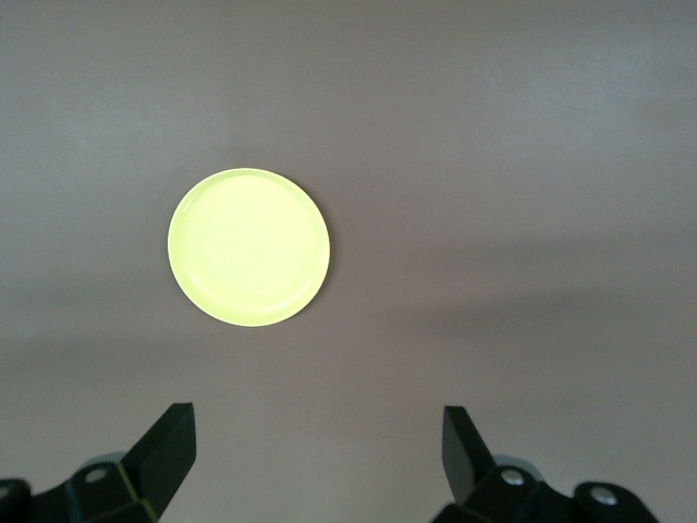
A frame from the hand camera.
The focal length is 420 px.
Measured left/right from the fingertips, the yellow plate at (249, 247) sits 0.106 m left.
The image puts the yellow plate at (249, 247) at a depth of 0.499 m.
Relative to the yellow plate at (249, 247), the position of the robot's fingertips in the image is lower.
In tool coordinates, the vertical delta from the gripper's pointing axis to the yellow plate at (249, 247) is 0.039 m up.
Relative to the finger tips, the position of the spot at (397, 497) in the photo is lower.
